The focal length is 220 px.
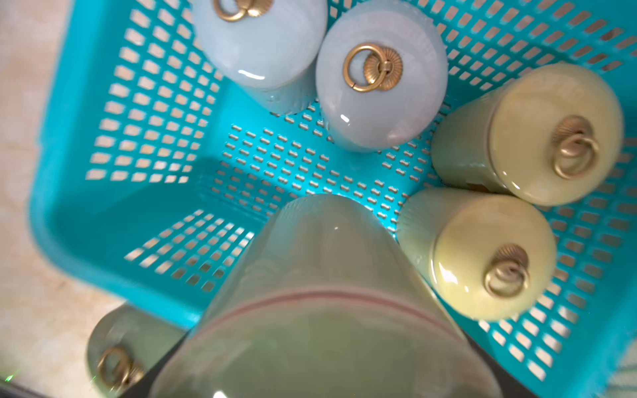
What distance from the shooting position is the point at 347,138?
14.7cm

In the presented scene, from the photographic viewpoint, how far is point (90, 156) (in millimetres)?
144

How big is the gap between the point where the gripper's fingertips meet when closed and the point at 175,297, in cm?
9.7

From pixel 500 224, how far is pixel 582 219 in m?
0.07

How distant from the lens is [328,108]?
142 mm

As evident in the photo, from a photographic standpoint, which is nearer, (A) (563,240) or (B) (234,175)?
(A) (563,240)

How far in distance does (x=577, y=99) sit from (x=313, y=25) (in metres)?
0.17

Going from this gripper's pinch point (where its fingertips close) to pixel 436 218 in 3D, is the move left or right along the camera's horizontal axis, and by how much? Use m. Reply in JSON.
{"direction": "right", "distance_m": 0.081}

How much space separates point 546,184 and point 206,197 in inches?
10.73

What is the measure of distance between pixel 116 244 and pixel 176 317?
0.203ft

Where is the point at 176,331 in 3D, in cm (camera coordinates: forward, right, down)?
(15.9, -10.3, 9.1)

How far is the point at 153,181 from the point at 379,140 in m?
0.19

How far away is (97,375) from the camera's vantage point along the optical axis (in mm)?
151

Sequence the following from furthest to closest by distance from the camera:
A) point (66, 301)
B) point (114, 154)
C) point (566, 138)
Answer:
point (66, 301), point (114, 154), point (566, 138)

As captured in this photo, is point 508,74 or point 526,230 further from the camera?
point 508,74

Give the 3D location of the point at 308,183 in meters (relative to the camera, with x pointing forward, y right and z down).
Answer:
(0.226, -0.011, -0.012)

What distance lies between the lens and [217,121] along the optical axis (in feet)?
0.73

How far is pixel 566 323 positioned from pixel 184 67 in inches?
12.74

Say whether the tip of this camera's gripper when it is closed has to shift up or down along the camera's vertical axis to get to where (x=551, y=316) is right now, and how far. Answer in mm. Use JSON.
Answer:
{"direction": "down", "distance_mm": 28}

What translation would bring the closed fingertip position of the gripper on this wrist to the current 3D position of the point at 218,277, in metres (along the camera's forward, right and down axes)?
(0.064, -0.072, 0.004)

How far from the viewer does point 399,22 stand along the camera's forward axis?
133 mm

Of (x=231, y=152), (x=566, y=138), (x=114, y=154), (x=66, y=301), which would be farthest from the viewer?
(x=66, y=301)

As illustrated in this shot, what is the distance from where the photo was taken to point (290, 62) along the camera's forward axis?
140 mm

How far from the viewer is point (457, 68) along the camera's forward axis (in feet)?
0.62

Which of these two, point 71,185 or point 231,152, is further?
point 231,152

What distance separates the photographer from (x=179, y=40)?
0.547ft

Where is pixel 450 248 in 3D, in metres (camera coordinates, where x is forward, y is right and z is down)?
(0.143, 0.084, 0.031)
